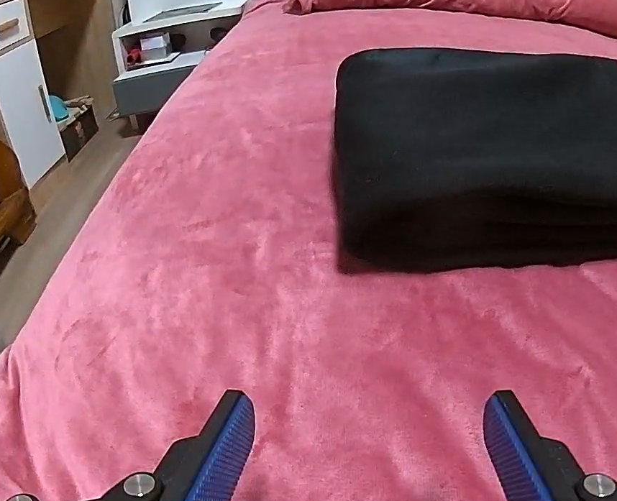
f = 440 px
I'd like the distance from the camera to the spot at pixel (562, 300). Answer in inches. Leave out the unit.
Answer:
9.2
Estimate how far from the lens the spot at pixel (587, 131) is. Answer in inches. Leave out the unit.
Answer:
10.3
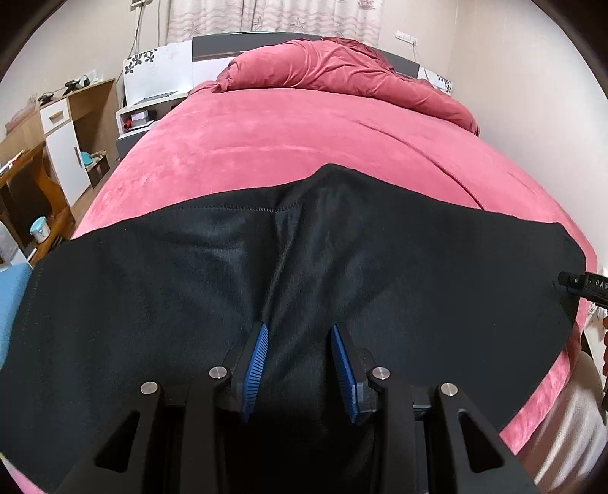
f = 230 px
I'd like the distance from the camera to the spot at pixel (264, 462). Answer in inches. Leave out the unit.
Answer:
3.1
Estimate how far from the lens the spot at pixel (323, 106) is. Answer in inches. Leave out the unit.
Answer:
21.4
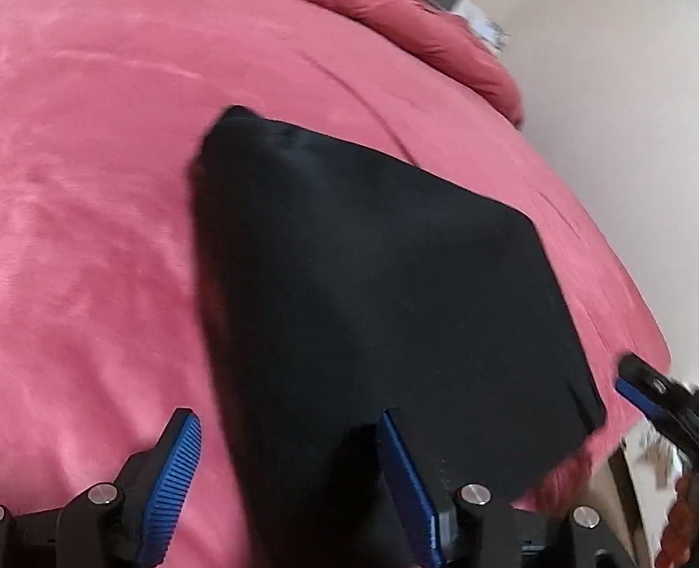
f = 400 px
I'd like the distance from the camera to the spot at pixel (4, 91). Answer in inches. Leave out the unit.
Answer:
7.2
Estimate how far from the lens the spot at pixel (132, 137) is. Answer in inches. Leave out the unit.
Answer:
8.6
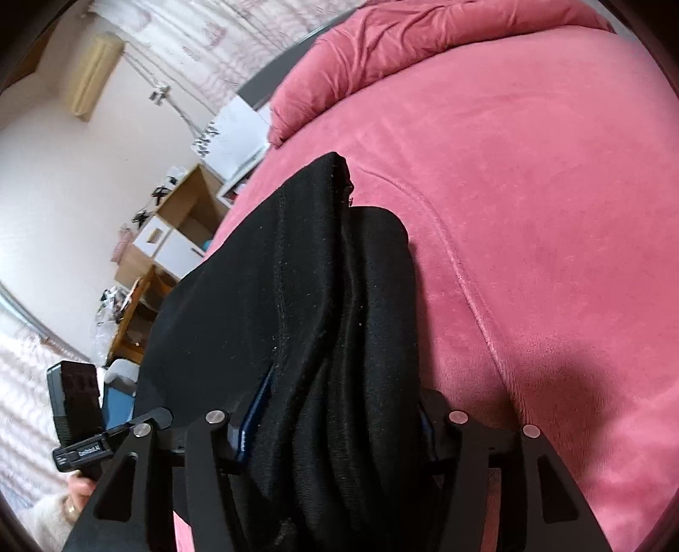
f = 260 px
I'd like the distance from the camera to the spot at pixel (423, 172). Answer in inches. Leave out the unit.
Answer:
7.6
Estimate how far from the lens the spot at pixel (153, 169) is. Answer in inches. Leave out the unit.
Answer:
64.1
